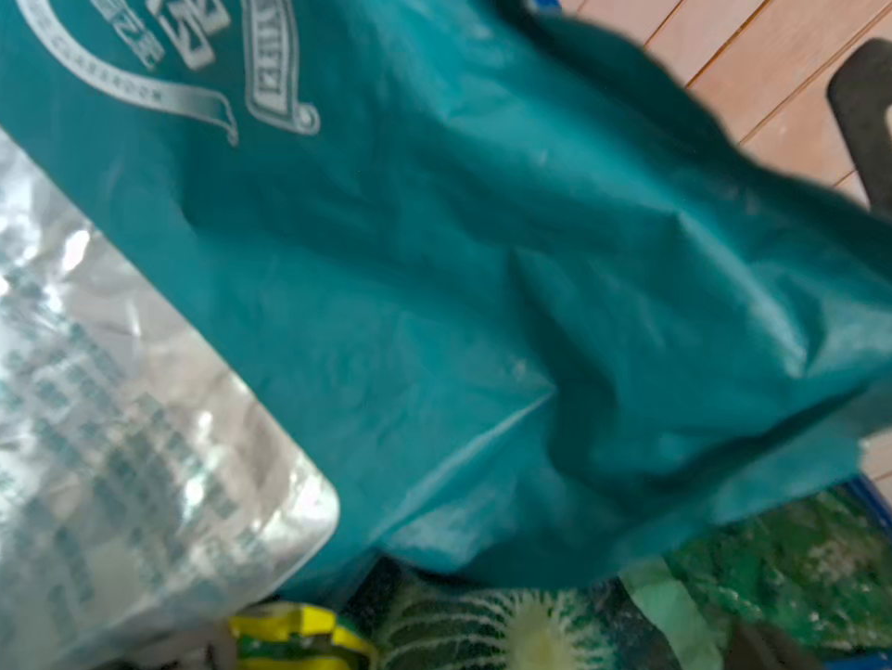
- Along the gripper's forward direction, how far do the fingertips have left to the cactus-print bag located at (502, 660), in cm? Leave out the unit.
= 3.5
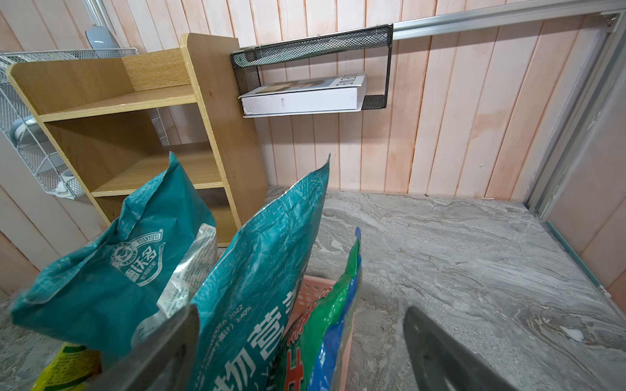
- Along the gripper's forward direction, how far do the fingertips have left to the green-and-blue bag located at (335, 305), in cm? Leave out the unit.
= 3.5
